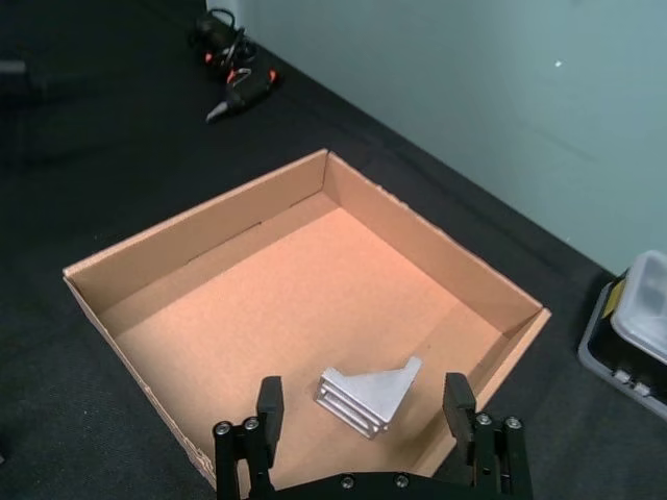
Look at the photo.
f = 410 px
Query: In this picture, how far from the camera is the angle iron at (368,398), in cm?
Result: 20.9 cm.
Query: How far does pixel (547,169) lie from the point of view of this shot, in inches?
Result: Roughly 24.1 in from the viewpoint.
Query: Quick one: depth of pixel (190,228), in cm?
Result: Its depth is about 26.4 cm.
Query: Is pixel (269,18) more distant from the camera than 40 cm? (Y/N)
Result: Y
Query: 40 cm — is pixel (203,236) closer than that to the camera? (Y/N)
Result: Y
